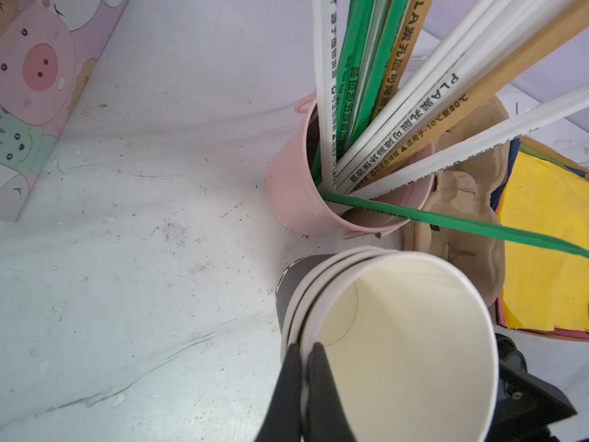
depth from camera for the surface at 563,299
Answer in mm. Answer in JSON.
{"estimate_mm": 300}
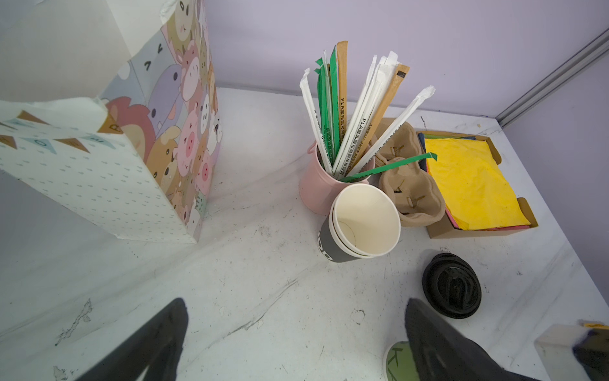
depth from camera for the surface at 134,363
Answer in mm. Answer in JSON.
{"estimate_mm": 62}
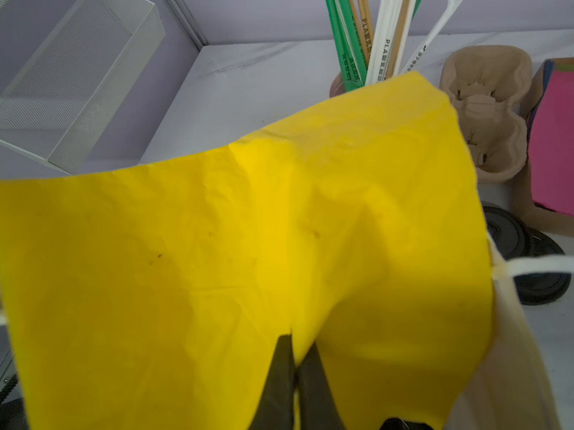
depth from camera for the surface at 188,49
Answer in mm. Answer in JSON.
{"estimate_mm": 687}
